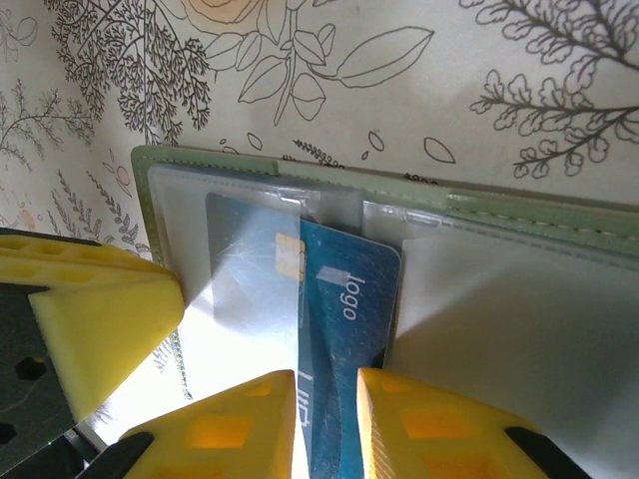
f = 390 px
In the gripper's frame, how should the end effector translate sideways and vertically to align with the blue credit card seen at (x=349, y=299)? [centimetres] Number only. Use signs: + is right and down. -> (0.5, -2.0)
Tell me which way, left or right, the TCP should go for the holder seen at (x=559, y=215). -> right
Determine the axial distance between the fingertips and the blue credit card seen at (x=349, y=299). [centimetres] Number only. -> 0.7
